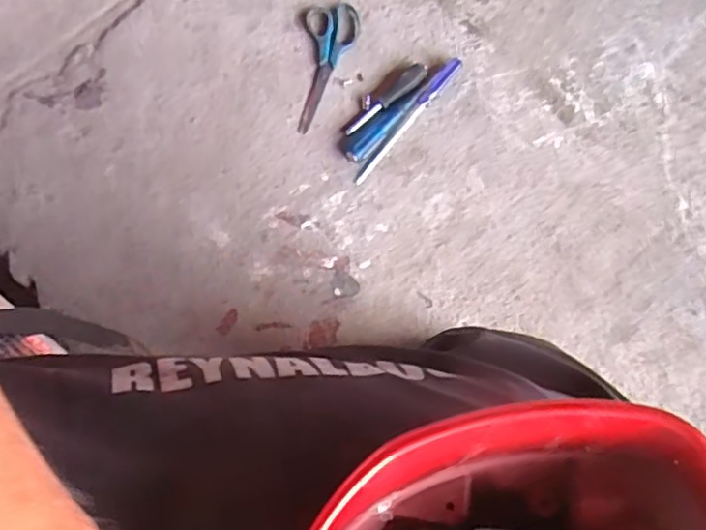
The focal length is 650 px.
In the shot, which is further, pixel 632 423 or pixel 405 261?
pixel 405 261

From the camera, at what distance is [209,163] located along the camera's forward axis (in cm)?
92.8

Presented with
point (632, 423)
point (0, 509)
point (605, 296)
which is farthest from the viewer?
point (605, 296)

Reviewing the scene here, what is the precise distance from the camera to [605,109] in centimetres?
94.5

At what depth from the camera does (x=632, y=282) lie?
87.3 centimetres

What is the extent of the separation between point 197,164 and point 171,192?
0.180 feet

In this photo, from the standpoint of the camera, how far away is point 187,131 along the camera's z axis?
93.7cm

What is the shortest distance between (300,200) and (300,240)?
59 millimetres

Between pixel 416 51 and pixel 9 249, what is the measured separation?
0.66 metres

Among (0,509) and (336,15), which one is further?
(336,15)

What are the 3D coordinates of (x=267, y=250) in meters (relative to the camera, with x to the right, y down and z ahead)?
(-0.118, -0.021, 0.893)

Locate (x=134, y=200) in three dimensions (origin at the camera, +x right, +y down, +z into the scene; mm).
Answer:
(-311, -92, 921)

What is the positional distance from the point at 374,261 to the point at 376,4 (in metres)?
0.40

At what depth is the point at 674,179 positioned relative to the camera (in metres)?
0.92

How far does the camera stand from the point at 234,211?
91.1cm

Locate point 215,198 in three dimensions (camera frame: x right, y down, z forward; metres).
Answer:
(-0.195, -0.094, 0.915)

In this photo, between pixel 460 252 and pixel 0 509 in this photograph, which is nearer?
pixel 0 509

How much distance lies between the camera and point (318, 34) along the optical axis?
968 millimetres

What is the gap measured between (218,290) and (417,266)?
0.28 m

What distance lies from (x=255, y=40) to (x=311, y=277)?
371mm

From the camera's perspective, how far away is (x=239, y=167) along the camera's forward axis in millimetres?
926

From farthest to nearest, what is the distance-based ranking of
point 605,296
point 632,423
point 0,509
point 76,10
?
point 76,10 → point 605,296 → point 632,423 → point 0,509

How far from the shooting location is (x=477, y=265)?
889 mm
